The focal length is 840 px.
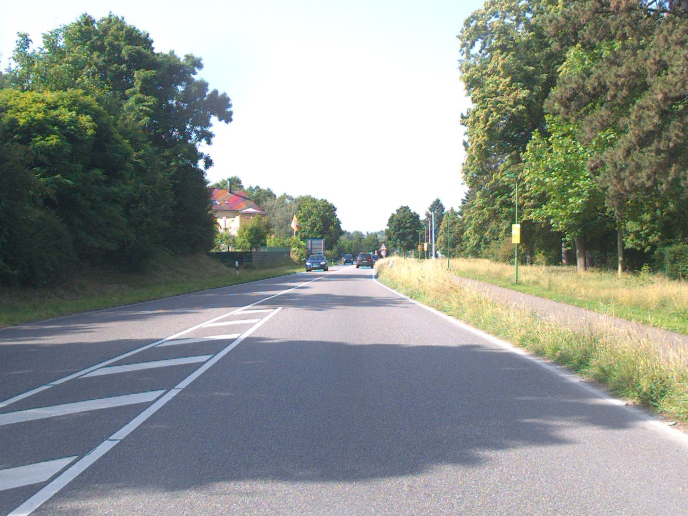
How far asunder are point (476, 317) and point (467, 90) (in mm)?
34679

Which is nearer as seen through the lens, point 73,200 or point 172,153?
point 73,200

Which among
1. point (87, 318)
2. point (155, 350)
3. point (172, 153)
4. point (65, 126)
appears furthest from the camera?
point (172, 153)

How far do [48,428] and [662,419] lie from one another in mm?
5683

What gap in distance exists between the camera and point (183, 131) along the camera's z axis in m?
48.7

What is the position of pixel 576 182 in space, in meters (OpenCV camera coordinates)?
(10.85, -3.35, 38.68)

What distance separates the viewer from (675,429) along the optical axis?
751cm

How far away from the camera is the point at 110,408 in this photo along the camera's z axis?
8.31 meters

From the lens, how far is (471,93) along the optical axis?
5064 centimetres

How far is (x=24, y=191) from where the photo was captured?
85.6 feet

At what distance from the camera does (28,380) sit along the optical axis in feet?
33.4

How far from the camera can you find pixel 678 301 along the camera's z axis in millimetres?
20997

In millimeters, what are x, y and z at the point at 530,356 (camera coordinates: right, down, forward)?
(2845, 1432, 12689)

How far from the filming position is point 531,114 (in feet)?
170

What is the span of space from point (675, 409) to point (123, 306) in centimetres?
1948

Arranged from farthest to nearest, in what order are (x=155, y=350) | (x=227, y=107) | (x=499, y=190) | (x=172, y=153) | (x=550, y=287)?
(x=499, y=190)
(x=227, y=107)
(x=172, y=153)
(x=550, y=287)
(x=155, y=350)

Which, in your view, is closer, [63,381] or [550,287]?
[63,381]

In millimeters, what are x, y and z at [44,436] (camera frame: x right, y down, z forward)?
(-2501, 1418, 7082)

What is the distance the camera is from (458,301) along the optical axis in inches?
811

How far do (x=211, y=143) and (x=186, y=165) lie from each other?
3139 millimetres

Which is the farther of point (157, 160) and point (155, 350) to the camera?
point (157, 160)

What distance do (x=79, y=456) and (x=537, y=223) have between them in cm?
4638

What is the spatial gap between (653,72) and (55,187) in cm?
2079
